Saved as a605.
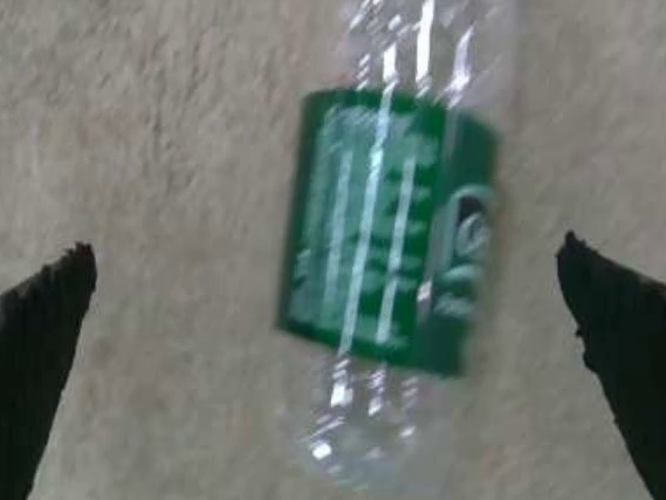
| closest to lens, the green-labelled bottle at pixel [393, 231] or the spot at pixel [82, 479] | The green-labelled bottle at pixel [393, 231] |
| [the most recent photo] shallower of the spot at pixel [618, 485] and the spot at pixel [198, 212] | The spot at pixel [618, 485] |
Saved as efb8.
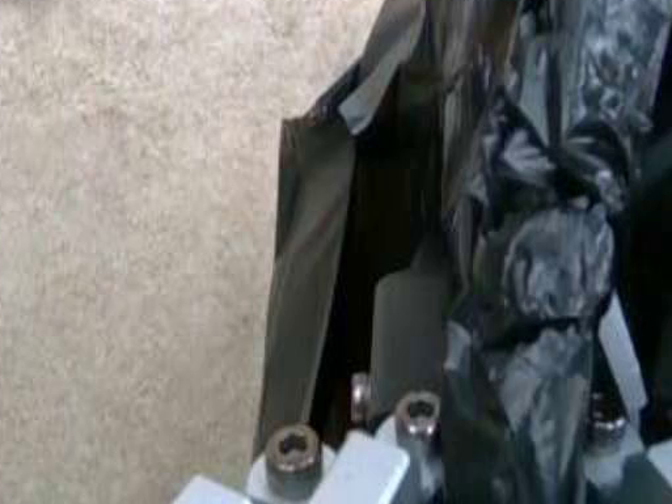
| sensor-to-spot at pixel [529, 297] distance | 3.4 inches |
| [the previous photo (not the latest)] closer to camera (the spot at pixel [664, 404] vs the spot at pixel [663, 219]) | The spot at pixel [664, 404] |
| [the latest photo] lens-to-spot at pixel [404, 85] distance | 6.0 inches |
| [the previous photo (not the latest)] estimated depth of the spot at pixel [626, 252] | 7.5 inches |
